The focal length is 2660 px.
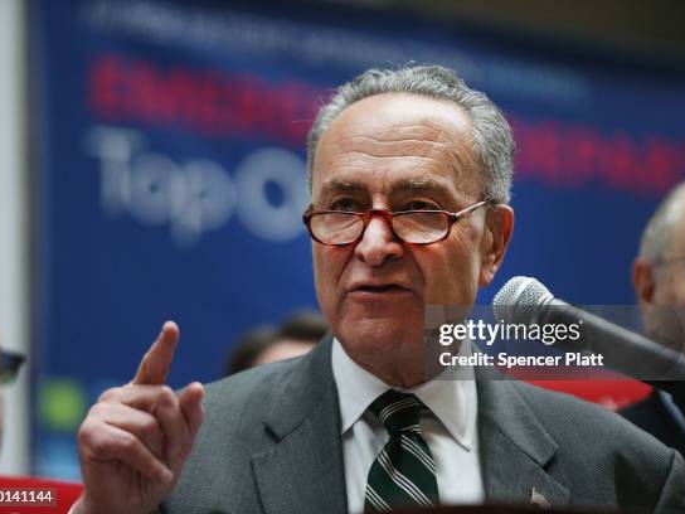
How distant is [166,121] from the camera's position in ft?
32.3

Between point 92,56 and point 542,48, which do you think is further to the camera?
point 542,48

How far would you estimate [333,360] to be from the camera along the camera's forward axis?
4.97m

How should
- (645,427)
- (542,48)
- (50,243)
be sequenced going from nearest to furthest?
1. (645,427)
2. (50,243)
3. (542,48)

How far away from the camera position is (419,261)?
15.1 ft

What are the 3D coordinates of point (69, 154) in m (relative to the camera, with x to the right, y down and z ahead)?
(-0.95, -0.36, 9.29)

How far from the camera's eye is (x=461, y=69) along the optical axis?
1144 cm

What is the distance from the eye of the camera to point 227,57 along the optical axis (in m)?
10.3

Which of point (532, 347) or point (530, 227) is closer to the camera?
point (532, 347)

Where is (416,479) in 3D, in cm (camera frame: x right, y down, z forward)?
(12, 37, 443)

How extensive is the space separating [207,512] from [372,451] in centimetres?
38

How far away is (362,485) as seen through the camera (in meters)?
4.53

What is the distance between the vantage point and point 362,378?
479 cm

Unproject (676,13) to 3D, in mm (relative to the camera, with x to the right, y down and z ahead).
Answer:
(1764, -1286, 14023)

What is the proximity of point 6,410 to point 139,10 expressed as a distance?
1.84 metres

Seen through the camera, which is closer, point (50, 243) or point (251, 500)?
point (251, 500)

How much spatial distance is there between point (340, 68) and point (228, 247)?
1.16m

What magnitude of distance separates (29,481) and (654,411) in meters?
1.28

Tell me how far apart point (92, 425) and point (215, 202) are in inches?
242

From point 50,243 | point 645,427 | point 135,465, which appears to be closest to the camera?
point 135,465

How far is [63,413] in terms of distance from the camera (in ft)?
29.8

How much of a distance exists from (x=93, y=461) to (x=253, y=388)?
1.05 metres

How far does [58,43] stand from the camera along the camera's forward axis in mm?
9403
